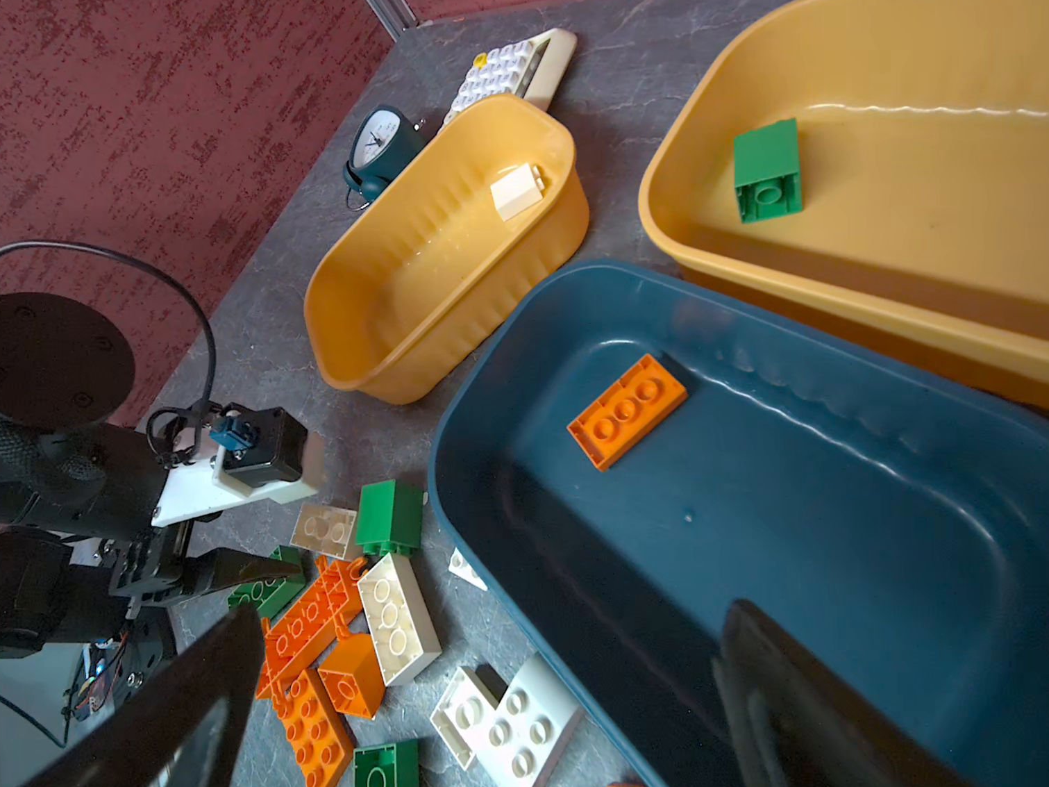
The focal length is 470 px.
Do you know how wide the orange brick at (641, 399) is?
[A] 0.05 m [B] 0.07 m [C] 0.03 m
[C]
